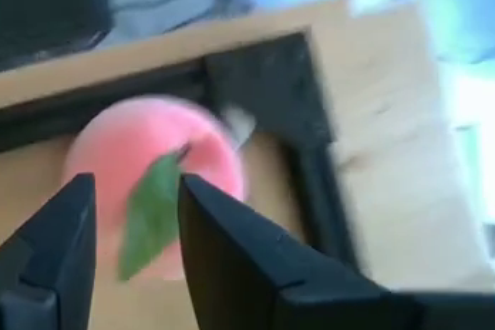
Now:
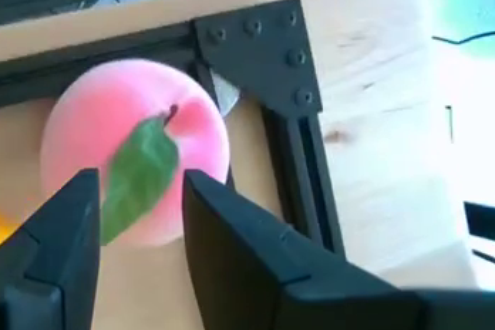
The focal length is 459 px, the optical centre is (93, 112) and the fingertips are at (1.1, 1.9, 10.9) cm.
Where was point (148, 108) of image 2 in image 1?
[163, 145]
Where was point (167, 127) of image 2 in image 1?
[182, 162]
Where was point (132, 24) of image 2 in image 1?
[147, 62]
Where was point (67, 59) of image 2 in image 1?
[85, 96]
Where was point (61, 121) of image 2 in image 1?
[80, 159]
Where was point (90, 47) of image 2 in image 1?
[107, 85]
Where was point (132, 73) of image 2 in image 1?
[147, 110]
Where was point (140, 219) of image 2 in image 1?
[158, 255]
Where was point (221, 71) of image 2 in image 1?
[235, 104]
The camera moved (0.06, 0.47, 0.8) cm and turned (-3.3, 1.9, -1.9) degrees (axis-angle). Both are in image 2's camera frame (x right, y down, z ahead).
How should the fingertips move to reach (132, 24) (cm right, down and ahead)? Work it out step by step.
Match in image 1: (147, 62)
Lens distortion: small
Corrected for the turn = (147, 62) rotated by (3.3, -1.9, 1.9) degrees = (134, 37)
Parallax in y = 37 - 24 = 13 px
Pixels from centre = 37 - 112 = -75 px
Depth = (focal length * move down - pixels from centre * move ahead) / parallax = (459 * 0.47 - (-75) * 0.8) / 13 = (215.73 - (-60)) / 13 = 275.73 / 13 = 21.2 cm
Right of the camera = (x - centre x) * depth / focal length = (132 - 93) * 21.2 / 459 = 1.8 cm
Down from the camera = (y - centre y) * depth / focal length = (24 - 112) * 21.2 / 459 = -4.1 cm
From the fingertips = (right, down, depth) - fingertips = (1.8, -4.1, 21.2) - (1.1, 1.9, 10.9) = (0.7, -6.0, 10.3) cm
Would the fingertips close on that exact spot? no
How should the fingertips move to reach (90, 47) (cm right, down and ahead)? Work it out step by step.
Match in image 1: (107, 85)
Lens distortion: small
Corrected for the turn = (107, 85) rotated by (3.3, -1.9, 1.9) degrees = (93, 59)
Parallax in y = 59 - 47 = 12 px
Pixels from centre = 59 - 112 = -53 px
Depth = (focal length * move down - pixels from centre * move ahead) / parallax = (459 * 0.47 - (-53) * 0.8) / 12 = (215.73 - (-42.4)) / 12 = 258.13 / 12 = 21.5 cm
Right of the camera = (x - centre x) * depth / focal length = (90 - 93) * 21.5 / 459 = -0.1 cm
Down from the camera = (y - centre y) * depth / focal length = (47 - 112) * 21.5 / 459 = -3.0 cm
From the fingertips = (right, down, depth) - fingertips = (-0.1, -3.0, 21.5) - (1.1, 1.9, 10.9) = (-1.2, -4.9, 10.6) cm
Would the fingertips close on that exact spot? no
